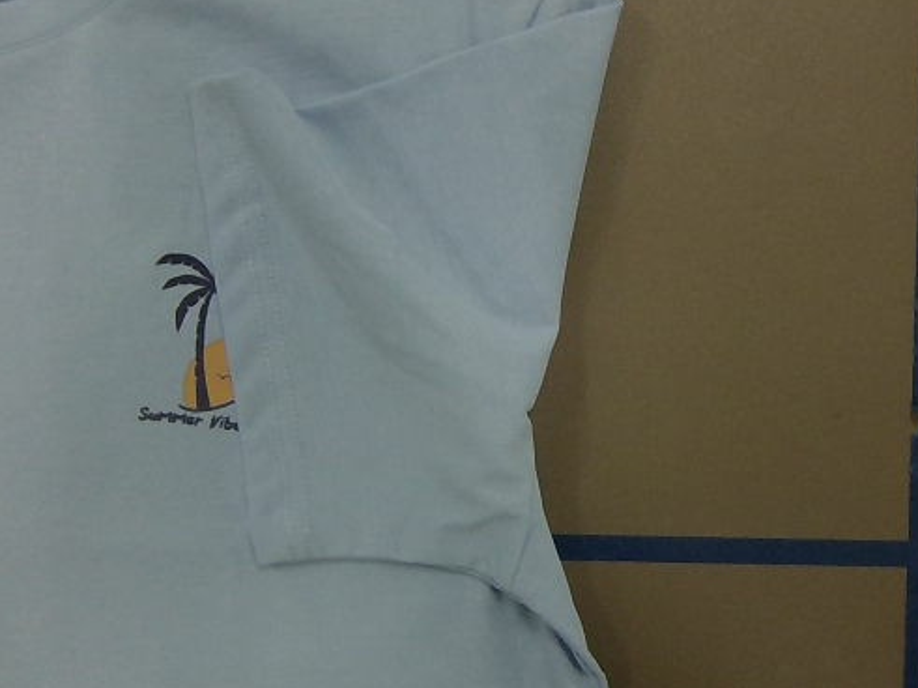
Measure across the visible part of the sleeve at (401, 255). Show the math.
Real size ≈ 13.3 cm
Opposite edges: (210, 236), (563, 272)
Apparent size = √((563 − 210)² + (272 − 236)²) = 355 px
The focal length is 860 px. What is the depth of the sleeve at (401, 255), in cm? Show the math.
Depth = focal length × real size ÷ apparent size = 860 × 13.3 ÷ 355 = 32.2 cm
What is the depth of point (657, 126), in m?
0.329
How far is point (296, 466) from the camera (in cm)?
32.1
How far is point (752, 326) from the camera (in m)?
0.328
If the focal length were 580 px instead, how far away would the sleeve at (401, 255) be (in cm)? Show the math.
Depth = focal length × real size ÷ apparent size = 580 × 13.3 ÷ 355 = 21.7 cm
